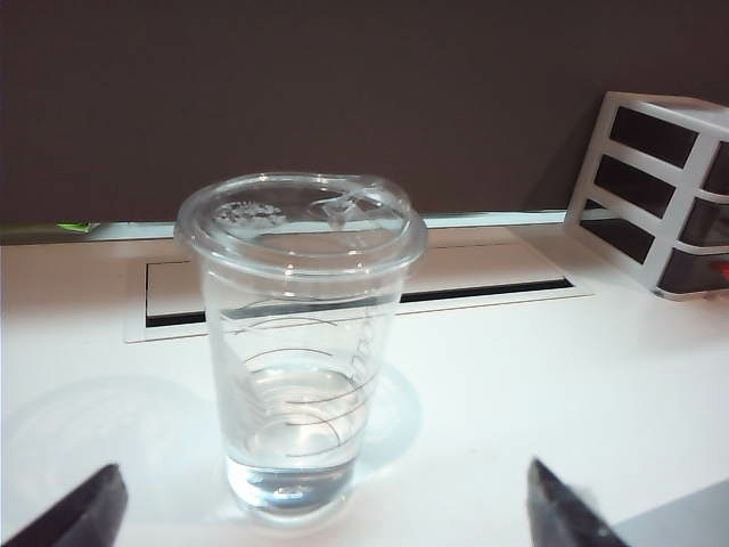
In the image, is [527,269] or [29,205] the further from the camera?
[527,269]

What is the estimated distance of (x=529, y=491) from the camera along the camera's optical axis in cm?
27.6

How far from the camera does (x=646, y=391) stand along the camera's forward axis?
36.5 centimetres

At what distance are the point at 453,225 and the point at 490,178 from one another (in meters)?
0.068

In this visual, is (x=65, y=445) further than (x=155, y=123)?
No

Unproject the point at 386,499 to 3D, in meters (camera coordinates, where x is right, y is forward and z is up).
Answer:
(0.006, 0.262, -0.113)

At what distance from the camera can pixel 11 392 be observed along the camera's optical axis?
29.3cm

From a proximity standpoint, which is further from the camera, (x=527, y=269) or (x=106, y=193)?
(x=527, y=269)

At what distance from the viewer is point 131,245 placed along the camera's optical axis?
0.458m

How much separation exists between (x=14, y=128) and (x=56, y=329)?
0.536ft

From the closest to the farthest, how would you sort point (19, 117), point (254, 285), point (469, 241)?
point (254, 285) < point (19, 117) < point (469, 241)

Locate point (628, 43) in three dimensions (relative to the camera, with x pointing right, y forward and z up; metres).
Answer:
(0.256, 0.525, 0.233)

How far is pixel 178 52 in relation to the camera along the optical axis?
399mm

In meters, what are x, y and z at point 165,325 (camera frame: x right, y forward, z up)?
(-0.147, 0.366, -0.036)

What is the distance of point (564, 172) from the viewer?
1.899 feet

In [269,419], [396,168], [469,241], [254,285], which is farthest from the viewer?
[469,241]

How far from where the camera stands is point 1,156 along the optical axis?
39.6cm

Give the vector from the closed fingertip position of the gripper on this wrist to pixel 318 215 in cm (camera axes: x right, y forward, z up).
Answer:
(-1.3, 11.0, 6.1)

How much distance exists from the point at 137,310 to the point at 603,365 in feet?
1.132

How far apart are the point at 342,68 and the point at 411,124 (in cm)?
8.6

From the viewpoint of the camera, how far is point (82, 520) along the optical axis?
82mm

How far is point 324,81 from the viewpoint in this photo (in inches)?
17.57

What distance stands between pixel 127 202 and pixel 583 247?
0.466 m

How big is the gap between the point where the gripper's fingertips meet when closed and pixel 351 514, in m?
0.175

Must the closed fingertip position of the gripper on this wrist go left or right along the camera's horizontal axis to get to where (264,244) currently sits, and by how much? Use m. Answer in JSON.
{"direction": "left", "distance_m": 0.029}

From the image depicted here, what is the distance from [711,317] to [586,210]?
0.168 m

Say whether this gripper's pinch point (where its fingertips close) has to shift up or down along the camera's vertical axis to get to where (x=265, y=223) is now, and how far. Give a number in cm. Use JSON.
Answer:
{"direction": "up", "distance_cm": 5.7}
